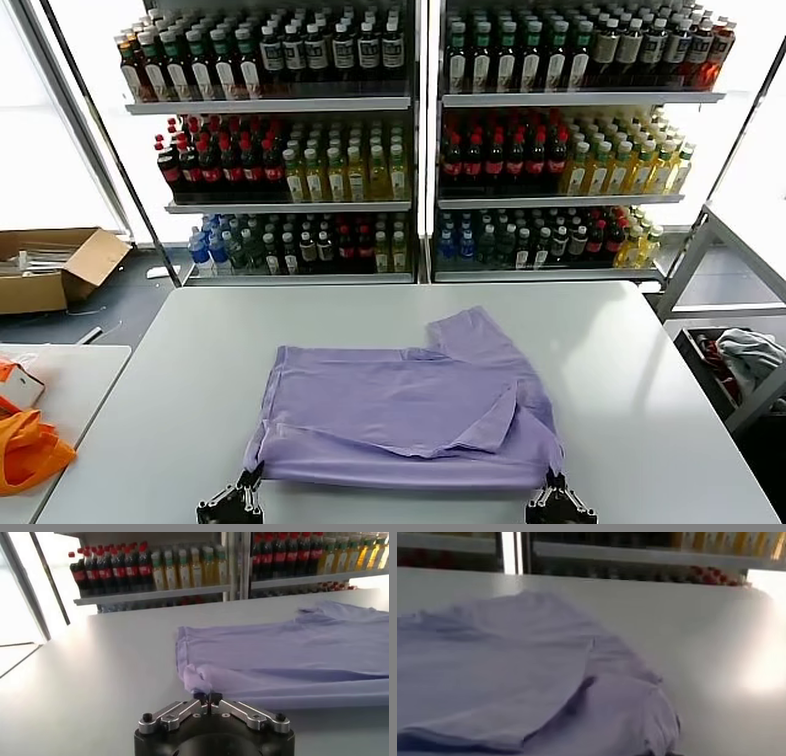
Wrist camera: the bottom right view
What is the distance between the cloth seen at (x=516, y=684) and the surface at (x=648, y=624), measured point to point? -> 8.9 in
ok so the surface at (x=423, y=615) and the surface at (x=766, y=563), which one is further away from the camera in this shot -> the surface at (x=766, y=563)
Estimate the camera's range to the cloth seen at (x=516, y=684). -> 13.3 in
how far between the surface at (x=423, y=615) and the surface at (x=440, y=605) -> 2.2 in
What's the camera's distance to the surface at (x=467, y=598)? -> 20.7 in
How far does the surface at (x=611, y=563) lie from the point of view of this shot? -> 55.7 in
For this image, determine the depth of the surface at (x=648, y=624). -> 19.6 in
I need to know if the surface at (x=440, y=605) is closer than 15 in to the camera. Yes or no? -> no
